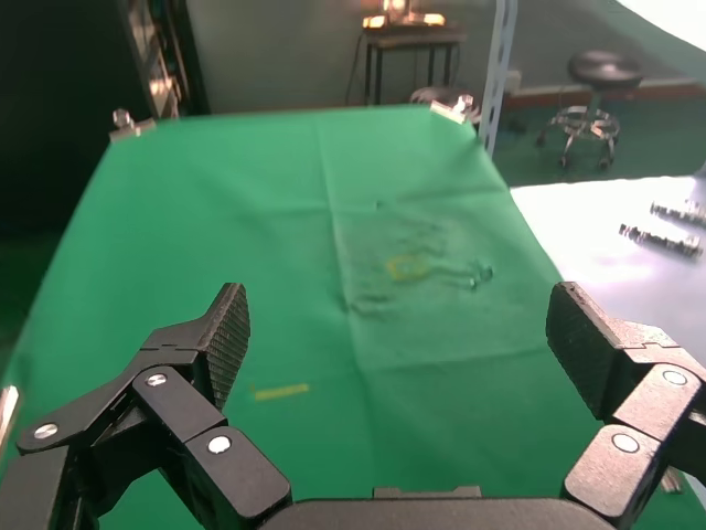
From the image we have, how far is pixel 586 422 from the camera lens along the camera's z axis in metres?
0.424

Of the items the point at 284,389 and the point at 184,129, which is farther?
the point at 184,129

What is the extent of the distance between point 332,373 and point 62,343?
28.1 centimetres

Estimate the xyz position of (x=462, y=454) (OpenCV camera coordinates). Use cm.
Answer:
(9.4, 16.2, 40.6)

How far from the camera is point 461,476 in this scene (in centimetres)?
39.2

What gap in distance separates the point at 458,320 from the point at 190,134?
55.5cm

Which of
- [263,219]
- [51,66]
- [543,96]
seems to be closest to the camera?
[263,219]

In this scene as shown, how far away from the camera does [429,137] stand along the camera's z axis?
0.796 meters

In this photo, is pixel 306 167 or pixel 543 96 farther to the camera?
pixel 543 96

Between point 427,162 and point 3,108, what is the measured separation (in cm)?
159.6

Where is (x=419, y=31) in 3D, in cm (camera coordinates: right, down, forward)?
(31.1, -108.4, 222.7)

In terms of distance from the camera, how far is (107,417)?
0.095 meters

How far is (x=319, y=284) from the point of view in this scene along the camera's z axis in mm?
557

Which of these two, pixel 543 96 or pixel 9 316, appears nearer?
pixel 9 316

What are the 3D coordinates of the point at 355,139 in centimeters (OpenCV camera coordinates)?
(0.5, -20.5, 79.3)

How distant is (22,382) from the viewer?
46.8cm

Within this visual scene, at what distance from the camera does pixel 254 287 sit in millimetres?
555

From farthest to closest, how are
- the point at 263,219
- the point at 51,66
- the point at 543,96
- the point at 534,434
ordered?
the point at 543,96, the point at 51,66, the point at 263,219, the point at 534,434

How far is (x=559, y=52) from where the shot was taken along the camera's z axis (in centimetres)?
256.9

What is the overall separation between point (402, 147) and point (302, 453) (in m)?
0.519

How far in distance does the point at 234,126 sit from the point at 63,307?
16.58 inches

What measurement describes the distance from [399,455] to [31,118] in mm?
1814

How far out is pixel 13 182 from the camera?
1.821 metres
